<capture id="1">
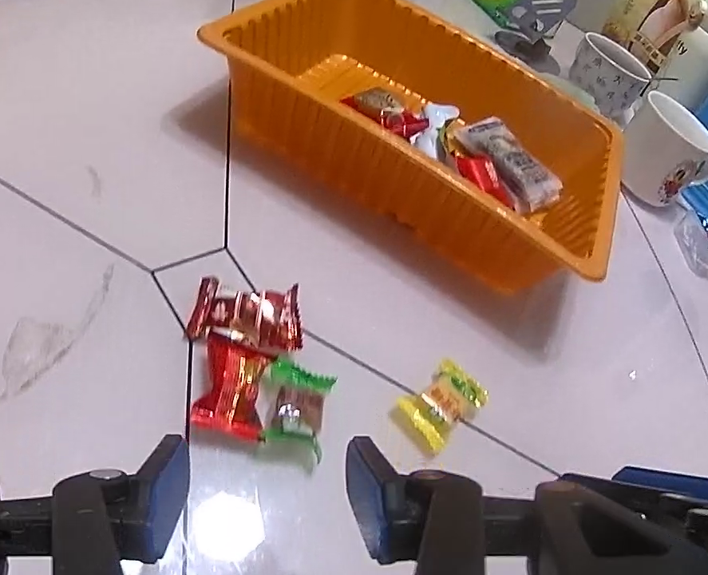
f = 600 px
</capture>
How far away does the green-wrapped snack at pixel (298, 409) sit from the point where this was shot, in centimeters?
approx. 25.6 centimeters

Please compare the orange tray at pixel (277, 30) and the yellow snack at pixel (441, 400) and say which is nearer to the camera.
the yellow snack

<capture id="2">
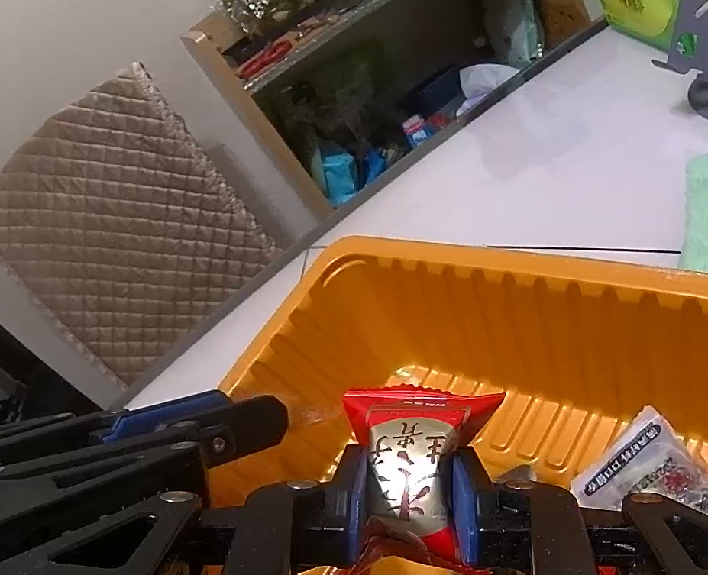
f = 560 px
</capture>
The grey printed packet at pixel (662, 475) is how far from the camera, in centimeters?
approx. 16.4 centimeters

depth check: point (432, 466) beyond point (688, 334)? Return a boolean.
false

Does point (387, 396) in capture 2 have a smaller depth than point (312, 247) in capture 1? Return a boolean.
true

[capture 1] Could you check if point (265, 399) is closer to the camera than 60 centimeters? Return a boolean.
true

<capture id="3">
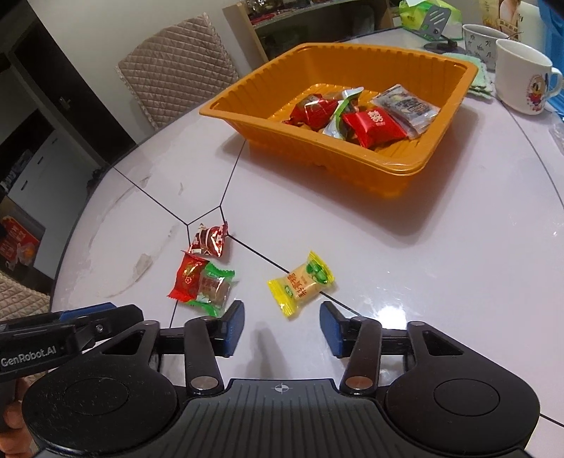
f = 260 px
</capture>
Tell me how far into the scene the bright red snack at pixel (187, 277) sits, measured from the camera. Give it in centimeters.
approx. 22.3 centimeters

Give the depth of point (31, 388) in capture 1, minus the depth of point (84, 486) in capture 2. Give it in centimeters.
12.0 centimeters

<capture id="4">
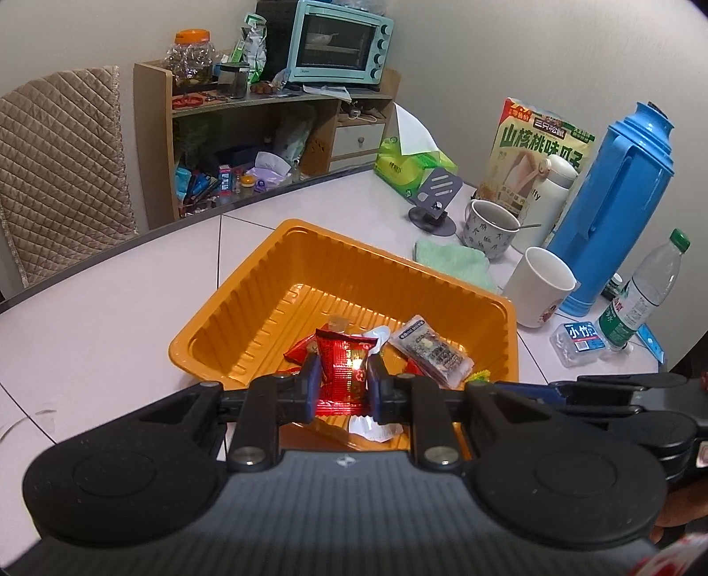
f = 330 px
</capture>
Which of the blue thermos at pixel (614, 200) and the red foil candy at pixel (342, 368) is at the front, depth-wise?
the red foil candy

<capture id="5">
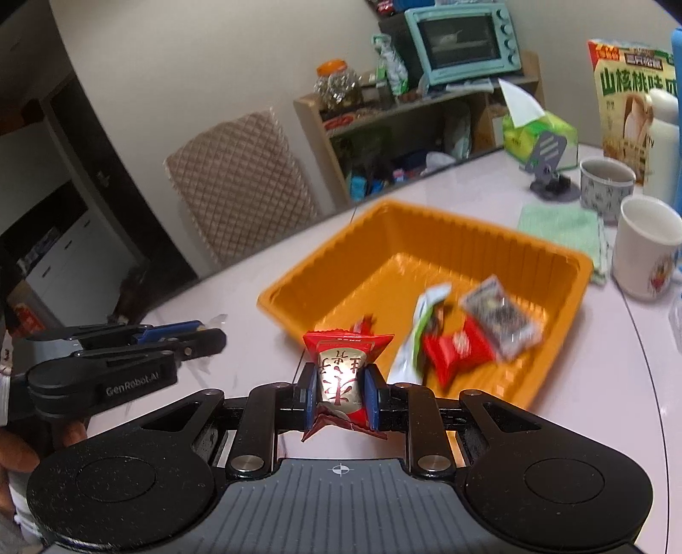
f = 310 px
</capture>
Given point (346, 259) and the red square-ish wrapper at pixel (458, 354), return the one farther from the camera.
point (346, 259)

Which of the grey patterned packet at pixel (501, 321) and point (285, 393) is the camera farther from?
the grey patterned packet at pixel (501, 321)

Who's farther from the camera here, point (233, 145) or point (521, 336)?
point (233, 145)

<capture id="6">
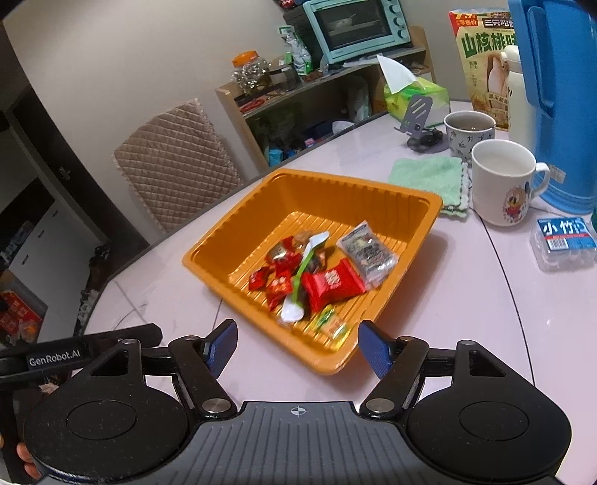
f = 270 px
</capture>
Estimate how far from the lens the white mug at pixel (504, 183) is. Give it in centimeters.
approx. 23.2 centimeters

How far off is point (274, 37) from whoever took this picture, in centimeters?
approx. 100.8 centimeters

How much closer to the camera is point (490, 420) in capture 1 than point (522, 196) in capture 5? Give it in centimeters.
11.6 centimeters

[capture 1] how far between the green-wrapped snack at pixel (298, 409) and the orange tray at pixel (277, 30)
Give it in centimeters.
approx. 27.3 centimeters

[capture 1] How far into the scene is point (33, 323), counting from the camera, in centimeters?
approx. 25.2 centimeters

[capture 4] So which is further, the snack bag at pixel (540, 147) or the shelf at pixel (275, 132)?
the shelf

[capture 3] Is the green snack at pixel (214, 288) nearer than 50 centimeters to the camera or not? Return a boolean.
true

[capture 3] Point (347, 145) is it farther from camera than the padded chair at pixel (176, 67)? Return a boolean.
false

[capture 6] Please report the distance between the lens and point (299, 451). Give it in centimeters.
approx. 4.4 centimeters

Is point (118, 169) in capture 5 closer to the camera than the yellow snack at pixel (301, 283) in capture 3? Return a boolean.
false

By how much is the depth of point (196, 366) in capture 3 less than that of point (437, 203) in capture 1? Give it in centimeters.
27.9 centimeters

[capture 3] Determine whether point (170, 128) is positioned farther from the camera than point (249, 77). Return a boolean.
true

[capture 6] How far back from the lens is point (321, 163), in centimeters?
approx. 53.9 centimeters

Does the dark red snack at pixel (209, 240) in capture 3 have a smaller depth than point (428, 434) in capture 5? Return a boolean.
false

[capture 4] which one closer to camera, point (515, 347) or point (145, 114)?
point (515, 347)

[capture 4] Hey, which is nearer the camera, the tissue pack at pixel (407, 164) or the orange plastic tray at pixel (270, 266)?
the orange plastic tray

